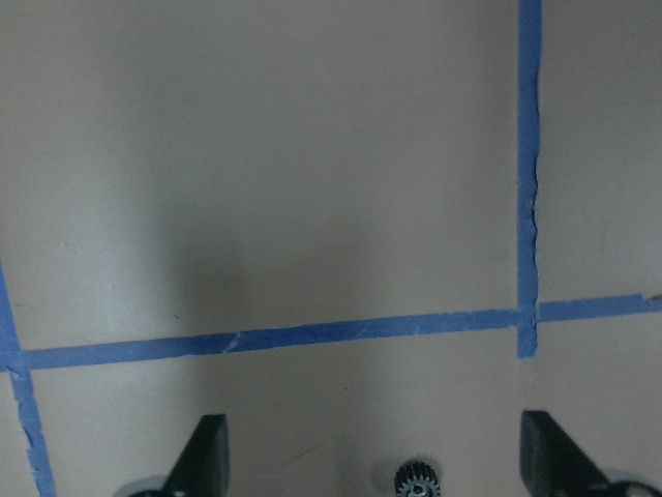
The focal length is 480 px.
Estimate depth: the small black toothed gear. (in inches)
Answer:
9.2
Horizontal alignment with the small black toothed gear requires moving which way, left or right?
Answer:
right
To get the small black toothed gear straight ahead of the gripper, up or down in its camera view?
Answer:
down
